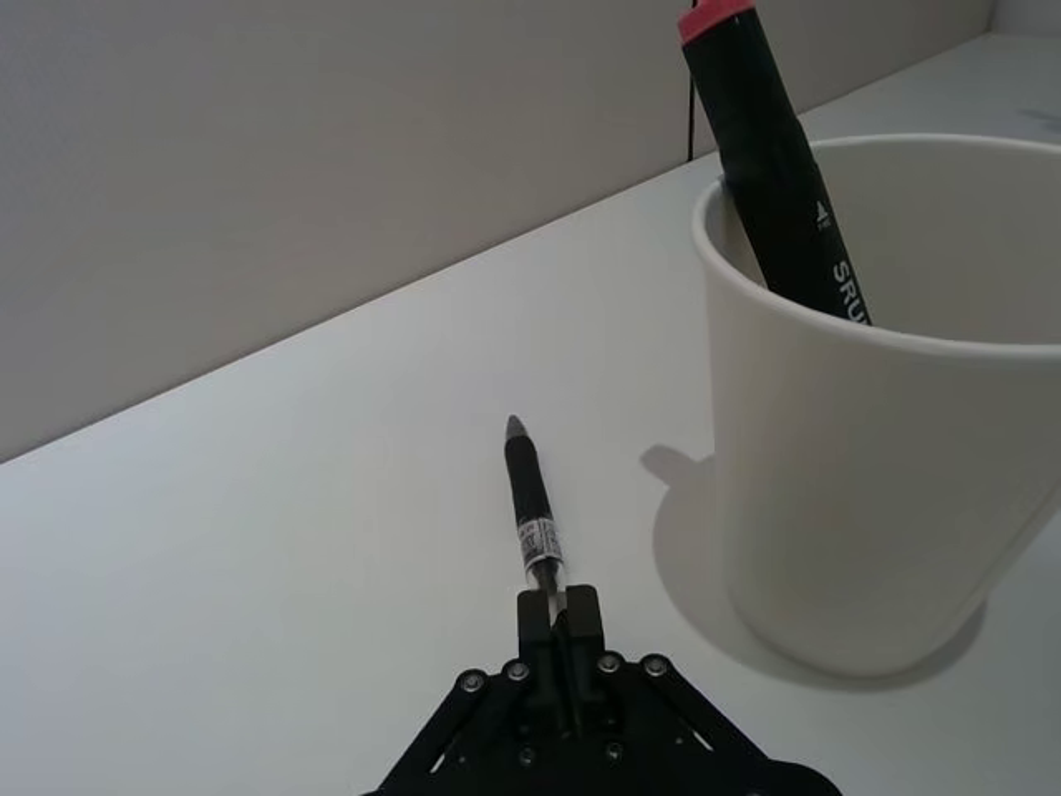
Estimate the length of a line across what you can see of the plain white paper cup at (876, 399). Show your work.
Physical size ≈ 13.9 cm
Opposite edges: (876, 135), (876, 677)
Size in the image = 677 - 135 = 542 px
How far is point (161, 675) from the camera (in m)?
0.203
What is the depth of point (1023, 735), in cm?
16.3
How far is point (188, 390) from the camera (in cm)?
31.0
